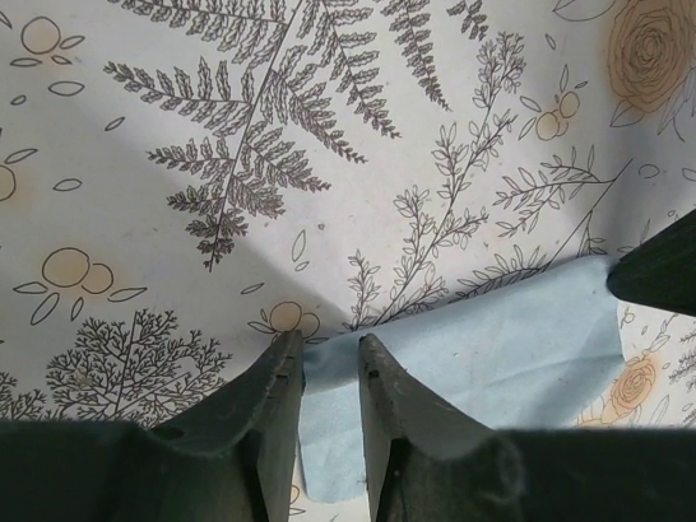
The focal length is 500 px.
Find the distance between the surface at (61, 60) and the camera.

The depth is 10.9 centimeters.

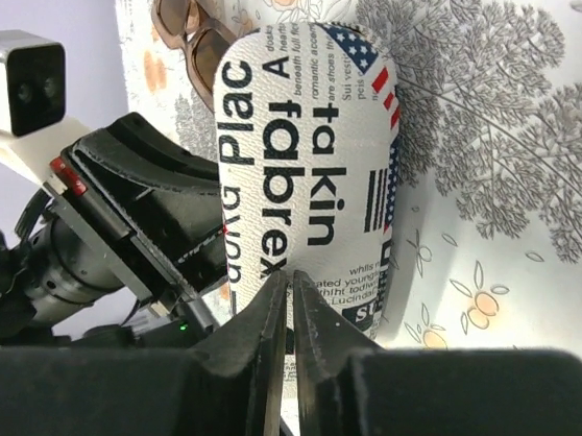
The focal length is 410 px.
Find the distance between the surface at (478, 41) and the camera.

The depth is 13.3 centimeters.

